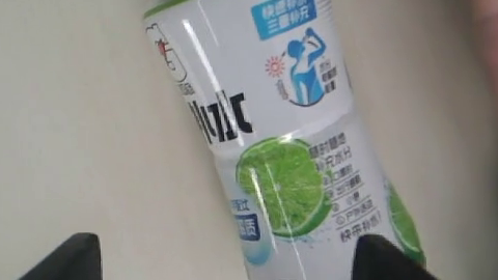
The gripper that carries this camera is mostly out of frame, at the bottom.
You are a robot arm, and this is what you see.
Getting the TCP in line with the lime-label bottle seen at (279,160) takes 18 mm right and 3 mm up.
